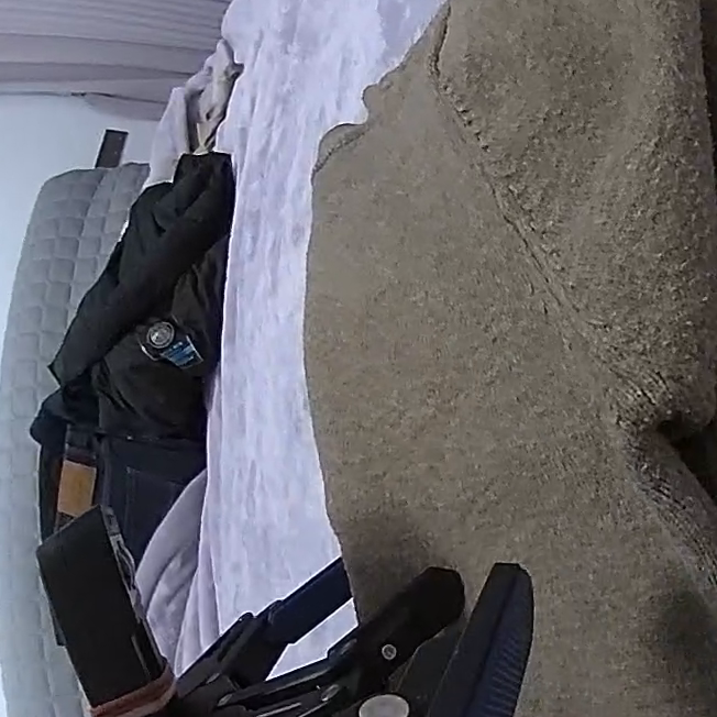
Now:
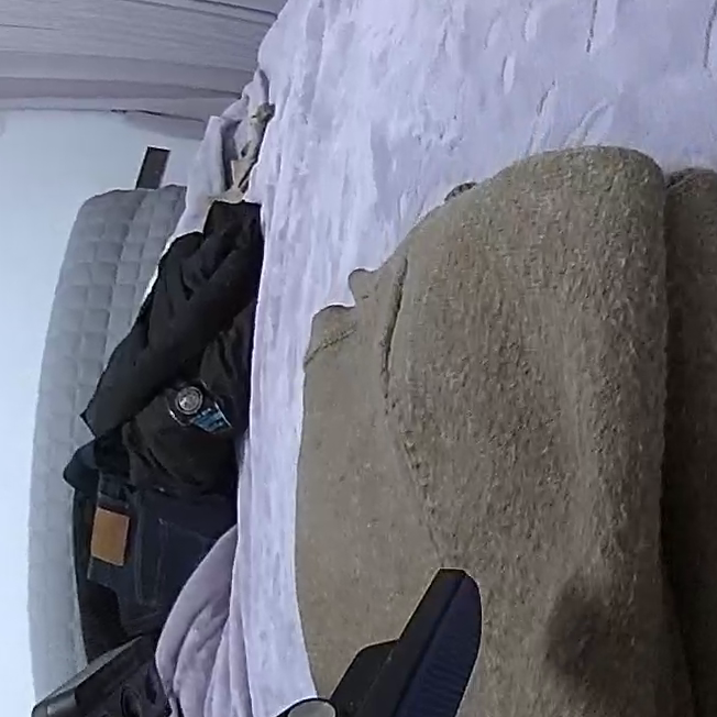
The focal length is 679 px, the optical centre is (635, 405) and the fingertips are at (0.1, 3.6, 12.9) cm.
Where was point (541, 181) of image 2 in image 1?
out of view
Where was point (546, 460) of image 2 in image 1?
[601, 70]
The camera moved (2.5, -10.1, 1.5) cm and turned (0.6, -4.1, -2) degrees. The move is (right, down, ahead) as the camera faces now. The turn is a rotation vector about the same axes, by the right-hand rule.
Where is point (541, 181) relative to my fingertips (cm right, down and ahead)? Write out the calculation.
In image 1: out of view, so can't triangulate
Estimated depth ≈ 15.6 cm
Right of the camera ≈ -2.3 cm
Down from the camera ≈ -5.4 cm
Offset = (right, down, depth) - fingertips = (-2.3, -5.4, 15.6) - (0.1, 3.6, 12.9) = (-2.4, -9.0, 2.7) cm
Is that point where the fingertips would close? no
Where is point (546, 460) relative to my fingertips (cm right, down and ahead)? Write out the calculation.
In image 1: (601, 70)
Lens distortion: too large to triangulate
Estimated depth ≈ 15.2 cm
Right of the camera = (x - centre x) * depth / focal length = (546 - 635) * 15.2 / 679 = -2.0 cm
Down from the camera = (y - centre y) * depth / focal length = (460 - 405) * 15.2 / 679 = 1.2 cm
Offset = (right, down, depth) - fingertips = (-2.0, 1.2, 15.2) - (0.1, 3.6, 12.9) = (-2.1, -2.4, 2.3) cm
Is that point where the fingertips would close? no
